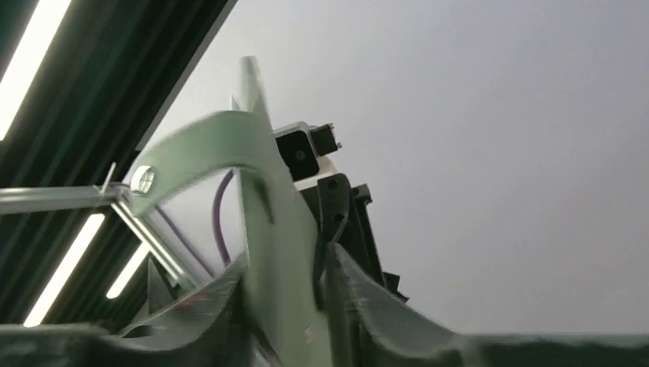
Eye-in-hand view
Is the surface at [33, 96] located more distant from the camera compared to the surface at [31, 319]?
no

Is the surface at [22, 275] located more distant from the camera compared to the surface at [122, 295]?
no

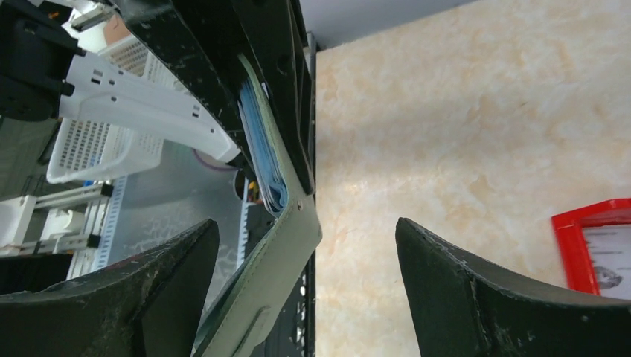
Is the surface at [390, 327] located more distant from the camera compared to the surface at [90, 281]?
yes

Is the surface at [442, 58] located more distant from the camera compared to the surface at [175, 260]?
yes

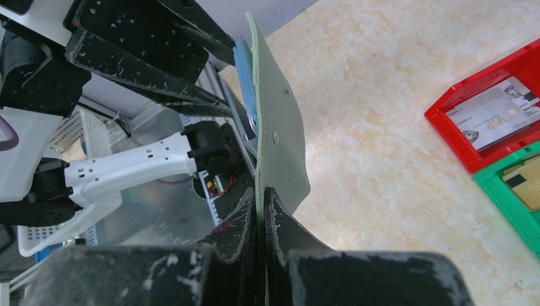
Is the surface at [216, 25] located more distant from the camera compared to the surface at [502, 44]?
no

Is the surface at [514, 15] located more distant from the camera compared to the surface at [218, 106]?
yes

